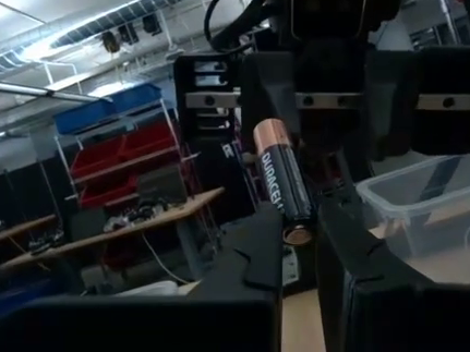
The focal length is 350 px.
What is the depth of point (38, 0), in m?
3.338
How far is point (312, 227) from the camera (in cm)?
8.6
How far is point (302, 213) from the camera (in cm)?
10.1
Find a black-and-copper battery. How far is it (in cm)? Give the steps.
Pixel: (286, 187)
Endpoints: (266, 188), (301, 176)
Span in the image = √((301 - 266)² + (188 - 176)²) = 37 px
Real span ≈ 1.3 cm
Distance from the camera = focal length · real span / span in the image = 350 · 1.3 / 37 = 12.3 cm
